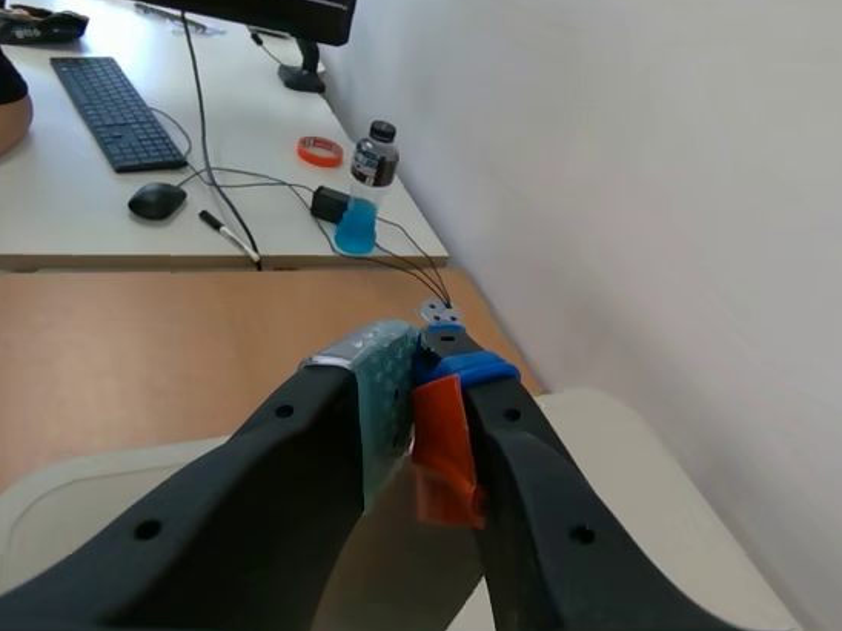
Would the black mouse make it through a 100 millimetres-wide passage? yes
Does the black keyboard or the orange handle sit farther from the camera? the black keyboard
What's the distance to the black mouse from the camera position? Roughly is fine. 899 millimetres
